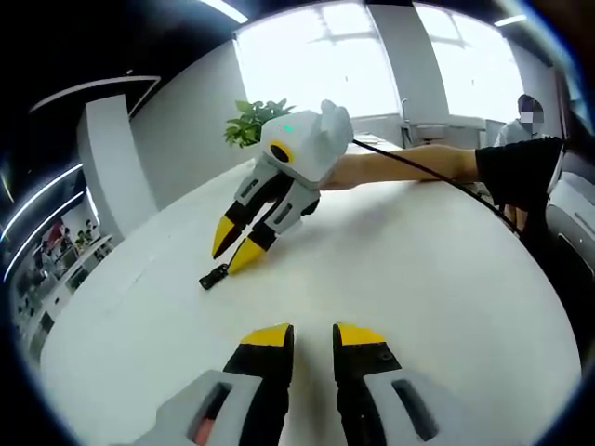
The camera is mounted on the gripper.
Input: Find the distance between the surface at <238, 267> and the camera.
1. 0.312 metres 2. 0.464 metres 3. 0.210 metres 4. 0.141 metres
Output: 3. 0.210 metres
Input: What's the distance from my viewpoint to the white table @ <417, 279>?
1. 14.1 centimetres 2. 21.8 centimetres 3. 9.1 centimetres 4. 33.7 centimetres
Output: 1. 14.1 centimetres
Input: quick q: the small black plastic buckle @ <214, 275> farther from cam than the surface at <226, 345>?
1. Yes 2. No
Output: 1. Yes
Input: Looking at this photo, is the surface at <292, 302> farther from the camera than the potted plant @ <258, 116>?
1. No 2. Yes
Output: 1. No
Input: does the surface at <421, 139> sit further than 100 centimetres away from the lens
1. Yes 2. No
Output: 1. Yes
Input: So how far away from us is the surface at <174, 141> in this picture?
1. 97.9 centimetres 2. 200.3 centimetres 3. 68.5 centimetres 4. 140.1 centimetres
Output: 2. 200.3 centimetres
